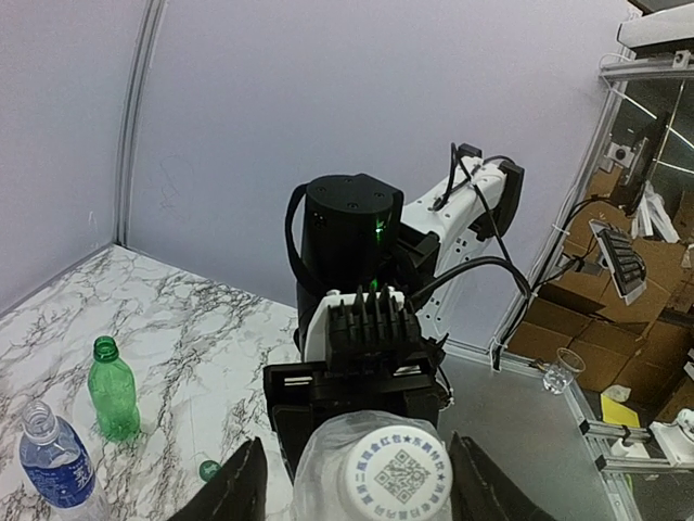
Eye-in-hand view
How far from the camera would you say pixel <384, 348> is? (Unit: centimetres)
14.9
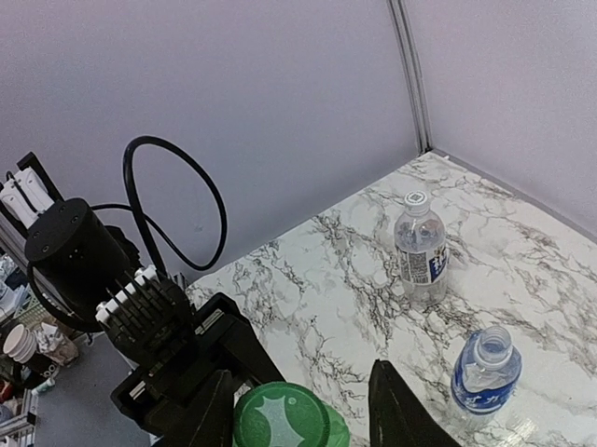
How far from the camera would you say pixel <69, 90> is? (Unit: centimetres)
46.8
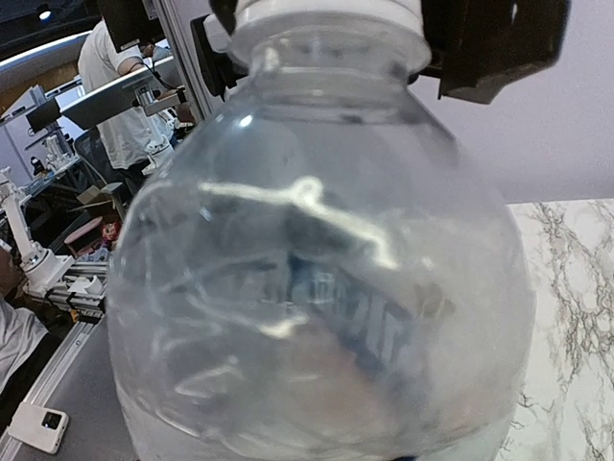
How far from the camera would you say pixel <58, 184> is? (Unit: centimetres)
253.7
